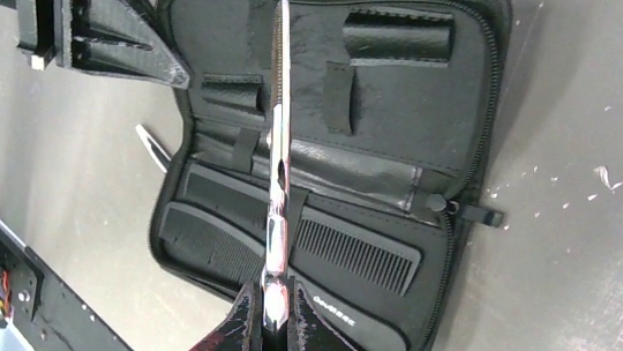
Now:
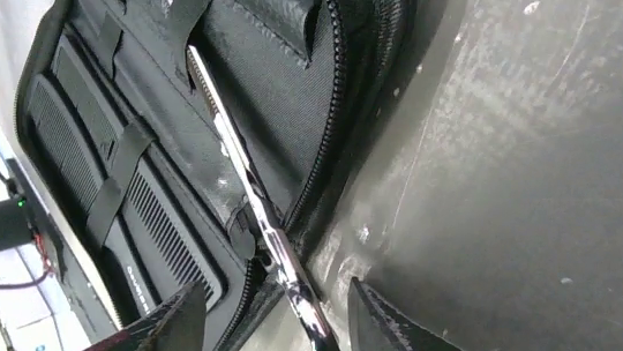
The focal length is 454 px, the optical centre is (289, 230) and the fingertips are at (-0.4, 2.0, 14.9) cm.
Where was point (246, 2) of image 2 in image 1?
[390, 54]
